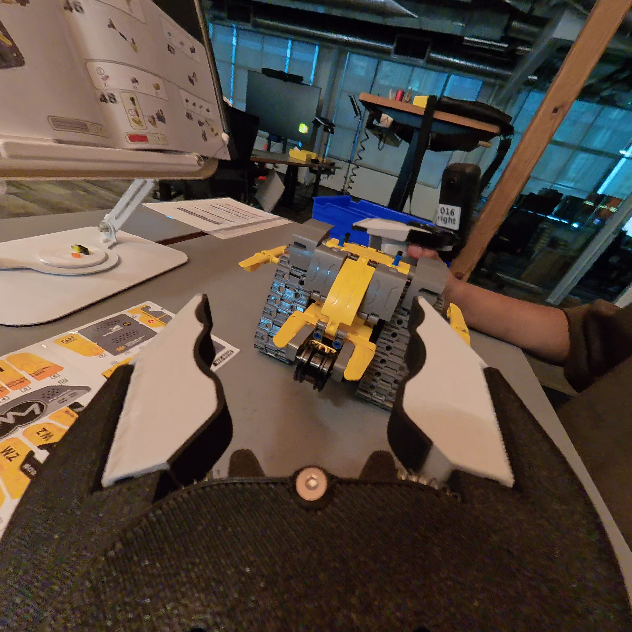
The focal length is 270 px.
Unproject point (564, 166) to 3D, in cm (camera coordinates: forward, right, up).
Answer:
(465.1, 435.0, 262.4)

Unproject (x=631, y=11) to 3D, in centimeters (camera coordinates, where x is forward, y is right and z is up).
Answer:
(237.2, 282.5, 272.5)

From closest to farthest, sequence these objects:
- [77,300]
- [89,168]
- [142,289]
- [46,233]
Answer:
[89,168] → [77,300] → [142,289] → [46,233]

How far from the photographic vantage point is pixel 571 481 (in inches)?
2.22

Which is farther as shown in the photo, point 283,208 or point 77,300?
point 283,208

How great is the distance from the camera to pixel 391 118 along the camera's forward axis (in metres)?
1.55

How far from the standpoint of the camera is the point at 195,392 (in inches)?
2.96

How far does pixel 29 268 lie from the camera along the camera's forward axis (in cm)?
28.5

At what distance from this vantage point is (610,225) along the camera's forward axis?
2884 millimetres

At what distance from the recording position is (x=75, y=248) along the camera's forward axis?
1.062 ft

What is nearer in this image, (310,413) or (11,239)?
(310,413)

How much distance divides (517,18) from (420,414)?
5661 mm

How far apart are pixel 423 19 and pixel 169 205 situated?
5.47 m

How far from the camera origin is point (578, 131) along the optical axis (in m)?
4.44

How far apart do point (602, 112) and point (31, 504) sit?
23.228ft

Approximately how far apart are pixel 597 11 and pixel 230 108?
8.245ft

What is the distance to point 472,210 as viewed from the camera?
14.26 inches

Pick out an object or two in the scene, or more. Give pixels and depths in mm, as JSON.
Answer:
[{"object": "grey table", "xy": [290, 420], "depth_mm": 217}, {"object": "sticker sheet", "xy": [51, 369], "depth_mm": 203}, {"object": "blue bin", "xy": [345, 212], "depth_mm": 504}, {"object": "white stand", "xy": [85, 263], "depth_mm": 309}, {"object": "printed sheet", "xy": [219, 215], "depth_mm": 632}]
